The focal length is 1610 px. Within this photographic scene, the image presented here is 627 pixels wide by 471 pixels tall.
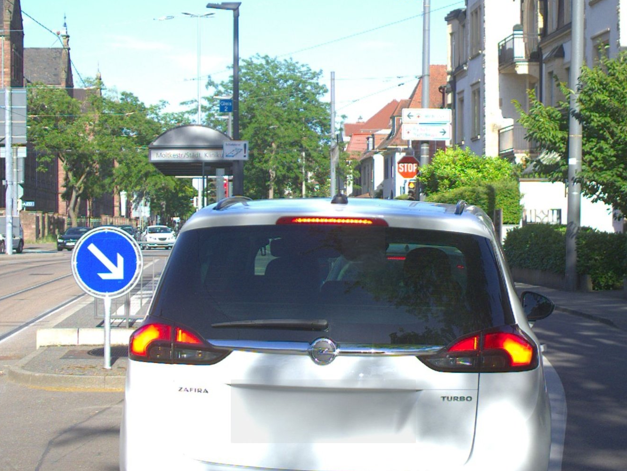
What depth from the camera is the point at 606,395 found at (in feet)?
48.7

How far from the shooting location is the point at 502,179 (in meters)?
48.3

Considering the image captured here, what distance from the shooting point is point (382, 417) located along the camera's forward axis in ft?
21.0

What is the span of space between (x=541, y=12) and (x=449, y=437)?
2420 inches

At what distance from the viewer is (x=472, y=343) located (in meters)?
6.20

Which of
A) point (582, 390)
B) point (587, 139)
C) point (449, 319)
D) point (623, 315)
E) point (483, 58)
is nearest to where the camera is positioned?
point (449, 319)

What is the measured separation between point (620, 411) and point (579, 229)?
934 inches

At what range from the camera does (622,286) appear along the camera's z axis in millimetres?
34428

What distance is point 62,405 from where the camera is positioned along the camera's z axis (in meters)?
13.2

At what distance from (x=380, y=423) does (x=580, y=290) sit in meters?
28.6

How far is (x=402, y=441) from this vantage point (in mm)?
6204

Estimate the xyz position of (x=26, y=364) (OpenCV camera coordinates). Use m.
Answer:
(-3.04, 1.35, 17.06)

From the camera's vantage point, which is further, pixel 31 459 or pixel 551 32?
pixel 551 32

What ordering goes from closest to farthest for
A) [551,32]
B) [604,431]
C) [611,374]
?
[604,431], [611,374], [551,32]

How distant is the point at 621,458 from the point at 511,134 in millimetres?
56505

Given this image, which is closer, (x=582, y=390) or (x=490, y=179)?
(x=582, y=390)

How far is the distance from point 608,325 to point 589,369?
790cm

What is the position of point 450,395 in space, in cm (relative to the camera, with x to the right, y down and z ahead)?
(53, 61, 620)

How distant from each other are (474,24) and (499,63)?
26.8ft

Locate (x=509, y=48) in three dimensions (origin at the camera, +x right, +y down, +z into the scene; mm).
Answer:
(8127, -7671, 66840)

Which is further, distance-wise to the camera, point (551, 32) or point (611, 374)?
point (551, 32)

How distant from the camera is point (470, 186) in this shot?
5738 centimetres

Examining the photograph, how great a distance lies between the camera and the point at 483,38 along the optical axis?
71008 mm
